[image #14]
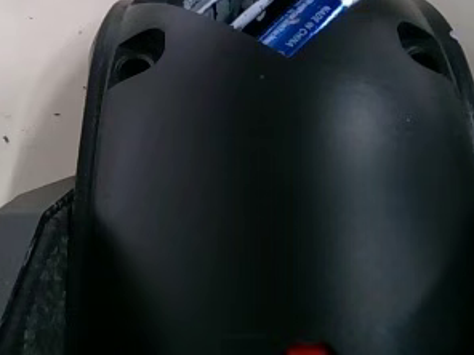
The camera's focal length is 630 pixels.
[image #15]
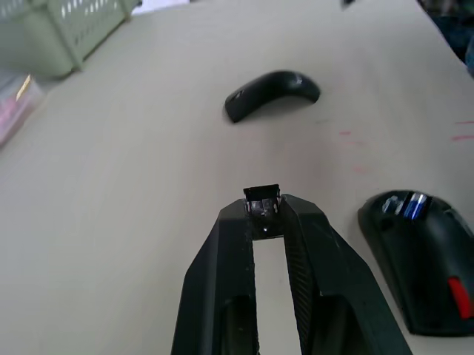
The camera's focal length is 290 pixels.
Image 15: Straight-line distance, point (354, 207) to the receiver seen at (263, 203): 16.1 cm.
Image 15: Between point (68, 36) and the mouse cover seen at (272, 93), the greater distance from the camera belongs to point (68, 36).
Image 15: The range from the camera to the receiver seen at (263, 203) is 10.1 cm.
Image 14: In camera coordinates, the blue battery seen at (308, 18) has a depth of 9.8 cm.
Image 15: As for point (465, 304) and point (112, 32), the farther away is point (112, 32).
